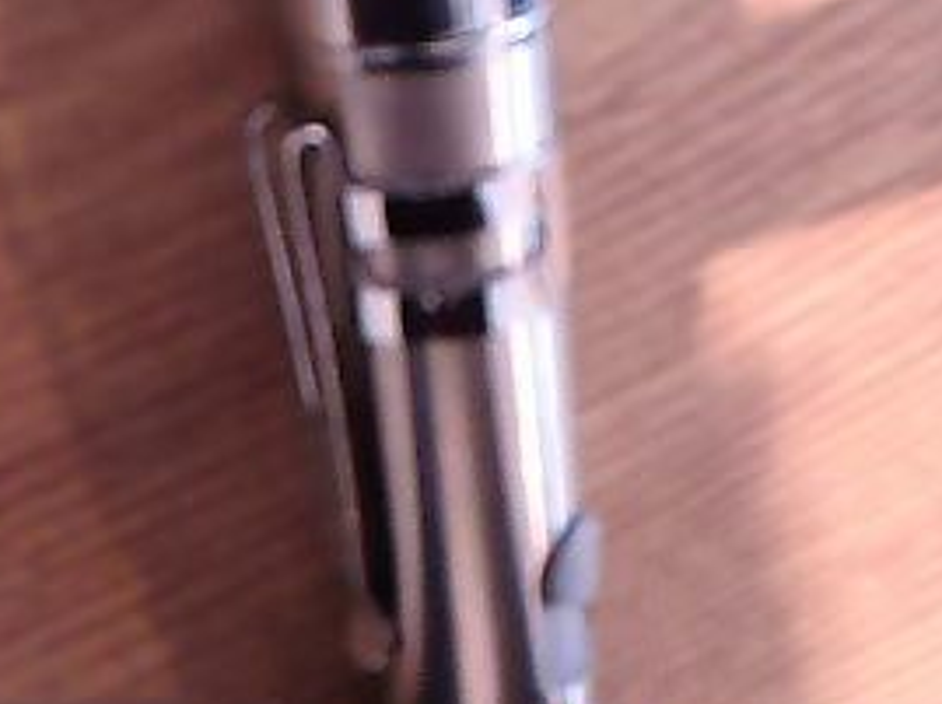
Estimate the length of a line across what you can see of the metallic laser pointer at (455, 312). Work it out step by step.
True size ≈ 1.9 cm
Edge pixels: (290, 326), (565, 304)
Size in pixels = √((565 − 290)² + (326 − 304)²) = 276 px
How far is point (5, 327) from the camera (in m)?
0.11
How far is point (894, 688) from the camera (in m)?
0.16
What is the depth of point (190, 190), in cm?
10.7
